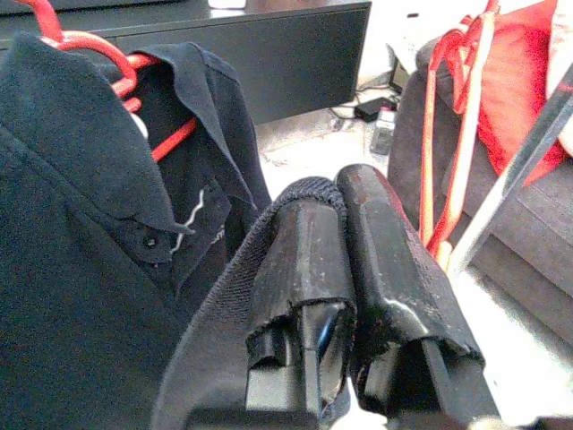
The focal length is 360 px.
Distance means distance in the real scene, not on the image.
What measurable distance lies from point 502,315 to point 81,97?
1002 millimetres

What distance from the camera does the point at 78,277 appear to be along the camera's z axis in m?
0.217

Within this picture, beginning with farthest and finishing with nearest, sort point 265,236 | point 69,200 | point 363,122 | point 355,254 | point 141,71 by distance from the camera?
1. point 363,122
2. point 141,71
3. point 69,200
4. point 265,236
5. point 355,254

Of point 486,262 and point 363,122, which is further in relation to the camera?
point 363,122

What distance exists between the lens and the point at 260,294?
0.064 m

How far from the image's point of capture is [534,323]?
0.882m

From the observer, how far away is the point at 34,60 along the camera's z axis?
172 mm

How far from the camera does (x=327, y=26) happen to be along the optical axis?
991 millimetres

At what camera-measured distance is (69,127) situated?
180mm

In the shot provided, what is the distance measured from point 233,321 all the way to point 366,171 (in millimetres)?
50

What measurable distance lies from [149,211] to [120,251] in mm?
33

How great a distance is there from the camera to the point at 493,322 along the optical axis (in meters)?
0.878

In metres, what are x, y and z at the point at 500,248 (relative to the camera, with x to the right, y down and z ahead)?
(0.485, 0.092, 0.833)

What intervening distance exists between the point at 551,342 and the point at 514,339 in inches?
3.46

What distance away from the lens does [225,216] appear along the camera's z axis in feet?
1.071

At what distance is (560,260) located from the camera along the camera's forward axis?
705 millimetres

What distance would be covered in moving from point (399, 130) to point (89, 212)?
0.870 meters

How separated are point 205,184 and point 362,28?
0.944m

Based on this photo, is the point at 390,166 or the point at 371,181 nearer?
the point at 371,181

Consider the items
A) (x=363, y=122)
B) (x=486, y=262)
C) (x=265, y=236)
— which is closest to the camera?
(x=265, y=236)

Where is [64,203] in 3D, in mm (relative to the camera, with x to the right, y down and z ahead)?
(-119, -2, 193)

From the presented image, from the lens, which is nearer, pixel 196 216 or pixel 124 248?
pixel 124 248

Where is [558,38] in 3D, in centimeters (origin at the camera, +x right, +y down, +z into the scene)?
(47.9, -30.2, 65.1)
